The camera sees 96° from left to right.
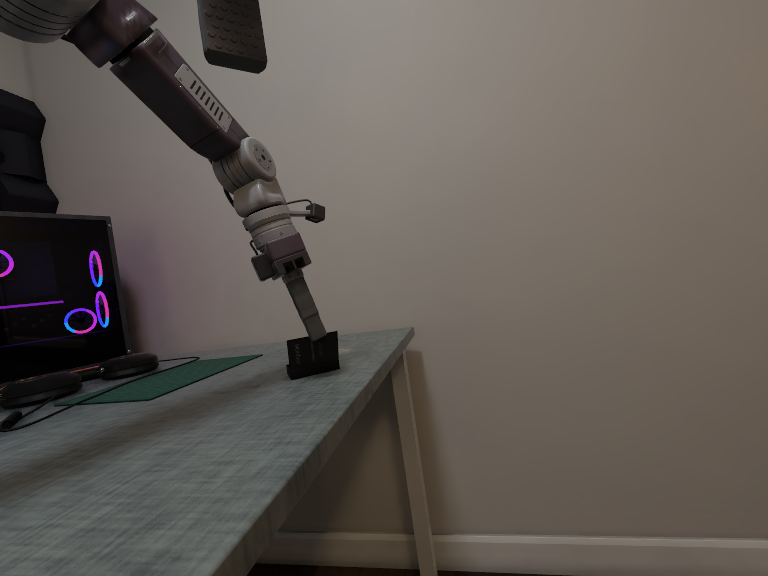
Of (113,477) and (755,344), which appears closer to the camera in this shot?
(113,477)

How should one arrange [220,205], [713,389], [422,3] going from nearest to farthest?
1. [713,389]
2. [422,3]
3. [220,205]

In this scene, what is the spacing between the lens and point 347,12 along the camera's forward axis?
100.3cm

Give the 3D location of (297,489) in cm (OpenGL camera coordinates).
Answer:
(-6.5, -15.2, -26.1)

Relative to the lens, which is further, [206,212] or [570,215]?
[206,212]

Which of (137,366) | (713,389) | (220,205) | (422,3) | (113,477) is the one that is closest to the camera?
(113,477)

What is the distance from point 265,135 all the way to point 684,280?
122.5 cm

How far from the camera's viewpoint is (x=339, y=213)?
1035 mm

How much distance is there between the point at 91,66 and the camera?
120.3cm

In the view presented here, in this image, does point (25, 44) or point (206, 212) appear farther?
point (25, 44)

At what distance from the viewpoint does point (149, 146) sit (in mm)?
1167

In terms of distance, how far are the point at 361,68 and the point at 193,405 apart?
0.977 m

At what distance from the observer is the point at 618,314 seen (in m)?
0.888

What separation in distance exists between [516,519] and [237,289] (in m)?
1.076

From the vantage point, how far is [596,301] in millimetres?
898

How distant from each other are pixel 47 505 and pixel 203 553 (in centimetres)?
17.7

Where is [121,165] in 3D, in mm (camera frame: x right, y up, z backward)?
(-910, 425, -1194)

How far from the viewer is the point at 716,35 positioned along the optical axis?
2.683ft

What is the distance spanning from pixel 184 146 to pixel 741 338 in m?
1.663

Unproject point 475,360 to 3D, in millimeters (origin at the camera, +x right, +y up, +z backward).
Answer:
(258, -204, -970)

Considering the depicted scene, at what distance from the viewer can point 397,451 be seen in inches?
40.56

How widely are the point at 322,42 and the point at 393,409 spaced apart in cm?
111.1

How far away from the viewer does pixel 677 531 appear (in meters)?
0.882
